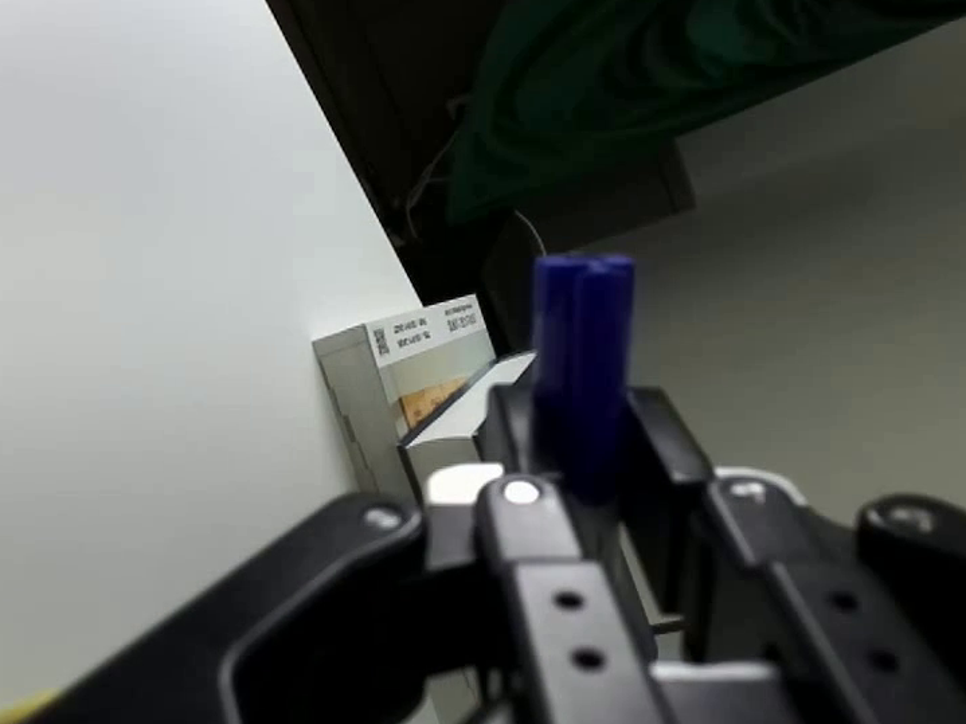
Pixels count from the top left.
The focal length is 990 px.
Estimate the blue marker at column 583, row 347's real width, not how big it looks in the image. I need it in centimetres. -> The blue marker at column 583, row 347: about 1.4 cm.
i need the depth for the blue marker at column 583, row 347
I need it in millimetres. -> It's about 150 mm away.
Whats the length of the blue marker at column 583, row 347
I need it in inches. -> 1.5 in end to end.
